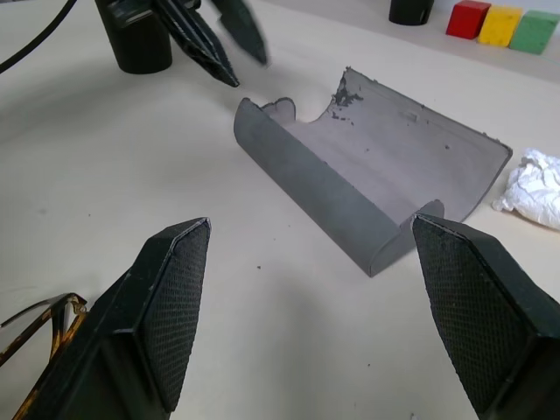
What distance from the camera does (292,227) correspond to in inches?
8.40

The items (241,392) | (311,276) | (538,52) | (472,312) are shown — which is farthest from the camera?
(538,52)

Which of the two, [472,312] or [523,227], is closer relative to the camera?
[472,312]

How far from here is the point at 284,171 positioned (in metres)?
0.232

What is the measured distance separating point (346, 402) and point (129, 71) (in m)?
0.381

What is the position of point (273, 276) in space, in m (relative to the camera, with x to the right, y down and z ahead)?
(-0.004, 0.037, 0.185)

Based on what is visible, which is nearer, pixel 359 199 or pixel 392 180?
pixel 359 199

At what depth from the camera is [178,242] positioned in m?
0.078

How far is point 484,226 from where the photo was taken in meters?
0.214

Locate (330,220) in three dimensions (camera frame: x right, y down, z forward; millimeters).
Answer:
(30, 8, 204)

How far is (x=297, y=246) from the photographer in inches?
7.95

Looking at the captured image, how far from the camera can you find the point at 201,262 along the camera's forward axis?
0.094 meters

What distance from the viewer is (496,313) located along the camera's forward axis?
63 millimetres

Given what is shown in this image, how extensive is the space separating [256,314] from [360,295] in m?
0.054

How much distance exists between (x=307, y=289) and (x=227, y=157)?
0.131 meters

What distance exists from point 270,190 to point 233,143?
0.066 meters

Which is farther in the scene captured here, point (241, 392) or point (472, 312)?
point (241, 392)

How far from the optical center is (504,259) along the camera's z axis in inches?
2.69

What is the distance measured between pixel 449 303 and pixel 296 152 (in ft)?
0.527

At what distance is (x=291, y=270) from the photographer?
7.39 inches

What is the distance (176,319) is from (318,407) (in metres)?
0.093

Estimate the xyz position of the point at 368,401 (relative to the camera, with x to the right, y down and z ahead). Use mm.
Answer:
(34, 76, 132)

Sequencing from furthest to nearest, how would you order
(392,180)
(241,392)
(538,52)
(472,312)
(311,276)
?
(538,52) → (392,180) → (311,276) → (241,392) → (472,312)
